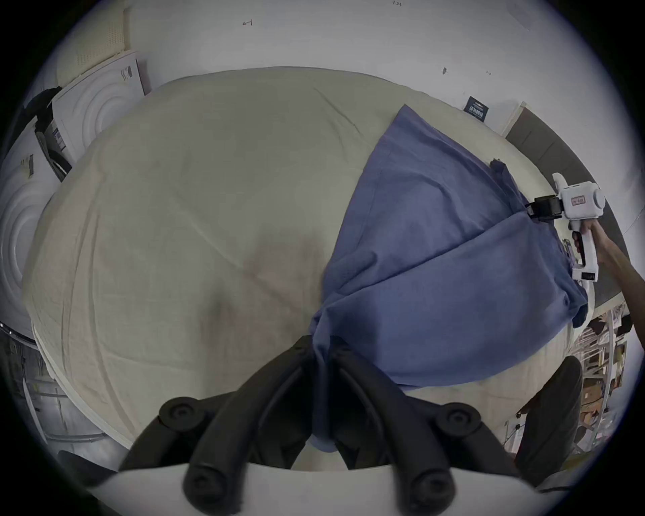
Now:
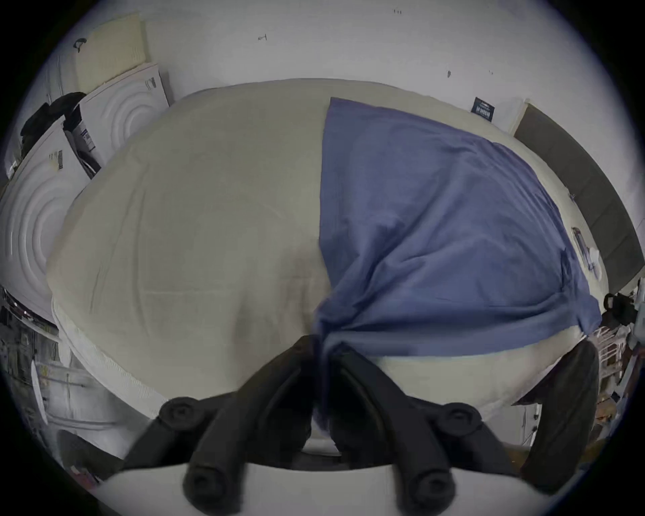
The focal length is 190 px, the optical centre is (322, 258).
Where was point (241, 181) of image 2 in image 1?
[192, 206]
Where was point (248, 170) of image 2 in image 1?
[201, 189]
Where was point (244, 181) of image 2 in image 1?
[195, 205]
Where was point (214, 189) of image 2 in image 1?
[162, 215]
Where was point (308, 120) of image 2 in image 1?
[282, 116]
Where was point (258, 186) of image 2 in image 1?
[211, 214]
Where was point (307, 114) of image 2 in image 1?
[283, 107]
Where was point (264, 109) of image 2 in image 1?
[235, 101]
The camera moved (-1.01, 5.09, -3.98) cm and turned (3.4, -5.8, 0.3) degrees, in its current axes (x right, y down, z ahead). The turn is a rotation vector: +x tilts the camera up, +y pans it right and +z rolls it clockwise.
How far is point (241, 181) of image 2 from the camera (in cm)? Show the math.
Same point in image 1: (192, 206)
Lens distortion: too large to triangulate
Depth ≈ 19.8 cm
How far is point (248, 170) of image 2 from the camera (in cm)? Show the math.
Same point in image 1: (201, 189)
Lens distortion: too large to triangulate
Depth ≈ 20.7 cm
